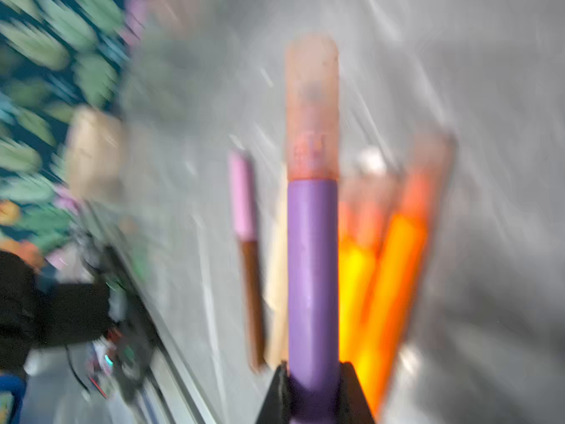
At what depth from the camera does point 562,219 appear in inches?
3.44

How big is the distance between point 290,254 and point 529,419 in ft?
0.33

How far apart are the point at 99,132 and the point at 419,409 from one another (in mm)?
469

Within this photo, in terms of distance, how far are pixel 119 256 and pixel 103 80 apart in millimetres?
325

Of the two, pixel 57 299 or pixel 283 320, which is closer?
pixel 283 320

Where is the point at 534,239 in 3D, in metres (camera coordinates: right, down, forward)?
(0.091, 0.009, 0.092)

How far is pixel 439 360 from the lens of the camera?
0.355 ft

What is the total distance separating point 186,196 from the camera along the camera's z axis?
281mm

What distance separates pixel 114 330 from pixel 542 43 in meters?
0.39

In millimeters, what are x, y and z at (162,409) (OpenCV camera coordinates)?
(-103, 161, 256)

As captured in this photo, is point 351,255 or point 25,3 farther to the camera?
point 25,3

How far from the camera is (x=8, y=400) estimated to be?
1.999 ft

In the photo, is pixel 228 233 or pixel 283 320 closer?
pixel 283 320

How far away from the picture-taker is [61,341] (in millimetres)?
288

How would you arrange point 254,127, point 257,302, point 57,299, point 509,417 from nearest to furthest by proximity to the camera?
point 509,417 → point 257,302 → point 254,127 → point 57,299

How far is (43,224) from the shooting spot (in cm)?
55.5

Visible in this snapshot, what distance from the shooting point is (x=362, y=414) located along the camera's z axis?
0.199ft

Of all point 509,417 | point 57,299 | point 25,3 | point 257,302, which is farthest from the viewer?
point 25,3

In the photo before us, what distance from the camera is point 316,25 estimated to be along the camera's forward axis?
0.18 meters

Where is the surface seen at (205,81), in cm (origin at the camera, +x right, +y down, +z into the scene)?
(-7.2, -11.8, 28.4)

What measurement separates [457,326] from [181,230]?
0.781 ft

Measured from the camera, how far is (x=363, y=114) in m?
0.15

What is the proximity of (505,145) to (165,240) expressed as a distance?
0.29 metres
